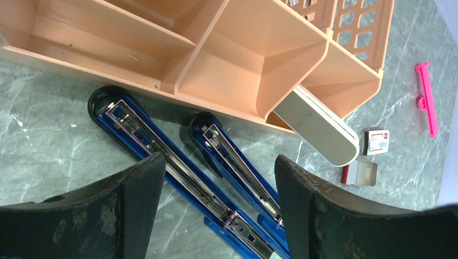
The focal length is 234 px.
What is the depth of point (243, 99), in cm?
19.6
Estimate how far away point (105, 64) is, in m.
0.152
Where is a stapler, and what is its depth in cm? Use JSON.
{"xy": [181, 168], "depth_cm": 17.6}
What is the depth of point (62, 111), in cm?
15.0
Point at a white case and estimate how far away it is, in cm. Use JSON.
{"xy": [321, 127], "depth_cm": 19.7}
